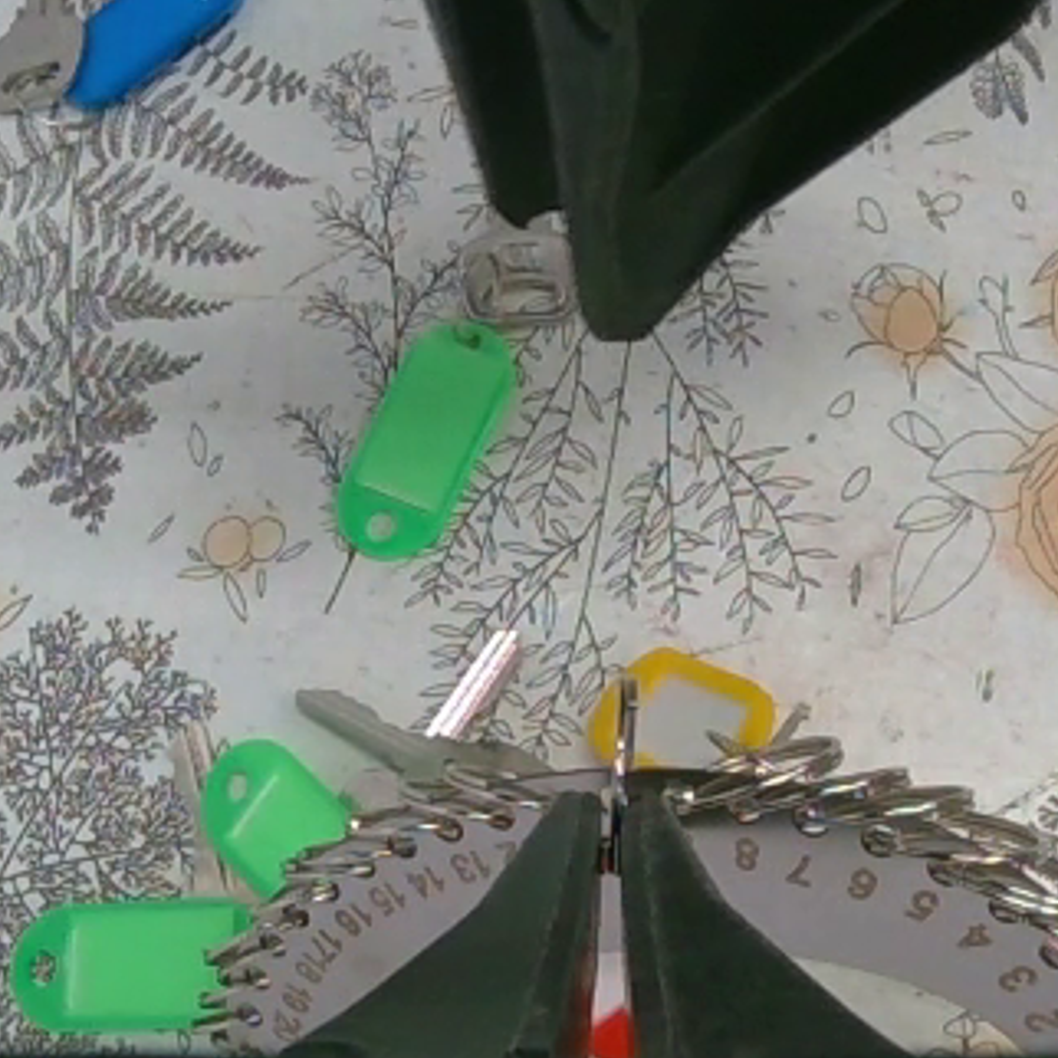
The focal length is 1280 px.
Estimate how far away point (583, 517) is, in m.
0.23
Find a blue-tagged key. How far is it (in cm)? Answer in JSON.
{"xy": [179, 1], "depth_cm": 27.0}
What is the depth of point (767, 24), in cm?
15.2
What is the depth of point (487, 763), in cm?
22.2
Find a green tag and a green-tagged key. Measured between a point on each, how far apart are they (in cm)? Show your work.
Green tag: at (435, 425), depth: about 23.8 cm
Green-tagged key: at (274, 813), depth: about 22.0 cm
Offset across the image: about 7.4 cm
Depth offset = 23.8 - 22.0 = 1.8 cm
Distance = sqrt(offset across the image^2 + depth offset^2) = sqrt(7.4^2 + 1.8^2) = 7.6 cm
